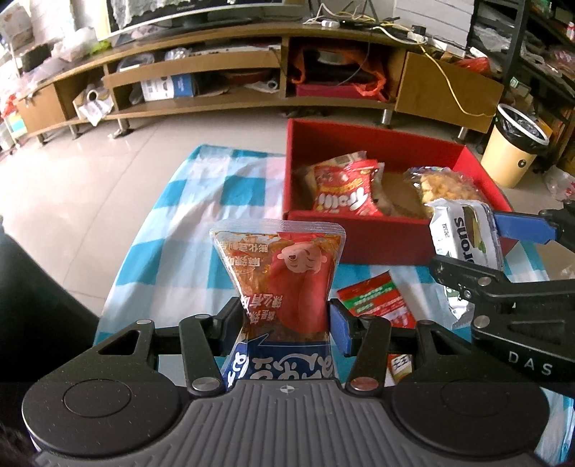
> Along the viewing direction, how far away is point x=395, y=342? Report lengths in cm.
9.1 centimeters
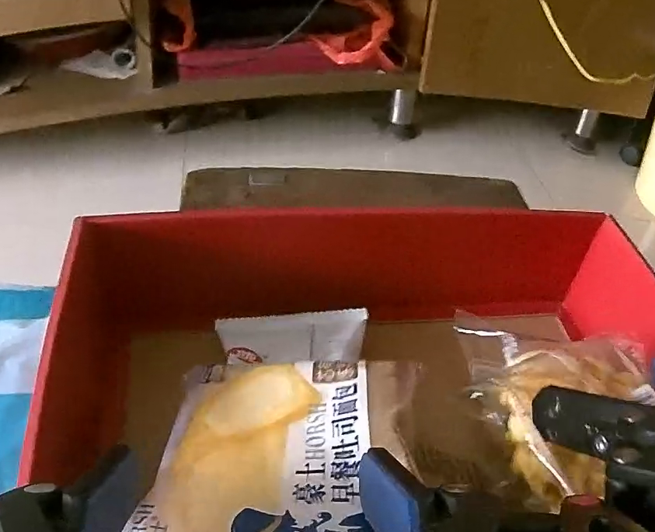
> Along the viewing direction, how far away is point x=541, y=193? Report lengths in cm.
90.8 centimeters
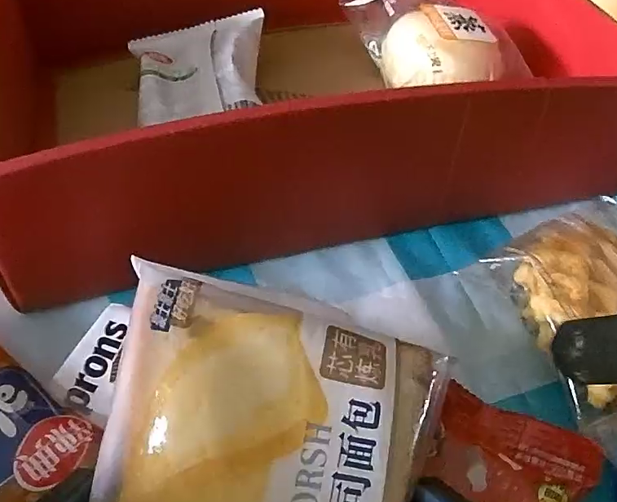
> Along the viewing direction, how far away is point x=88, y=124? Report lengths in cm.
28.5 centimeters
